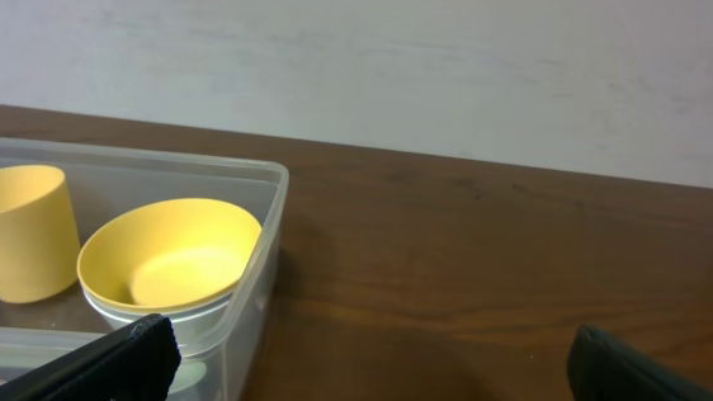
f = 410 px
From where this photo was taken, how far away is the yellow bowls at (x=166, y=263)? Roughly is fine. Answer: 34 cm
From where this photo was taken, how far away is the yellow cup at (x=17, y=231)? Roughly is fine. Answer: 28 cm
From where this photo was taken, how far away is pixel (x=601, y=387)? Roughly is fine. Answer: 8 cm
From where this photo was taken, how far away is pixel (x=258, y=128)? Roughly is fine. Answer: 62 cm
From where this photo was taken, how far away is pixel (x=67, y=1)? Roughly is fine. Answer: 56 cm
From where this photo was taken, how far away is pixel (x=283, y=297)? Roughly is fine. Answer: 34 cm
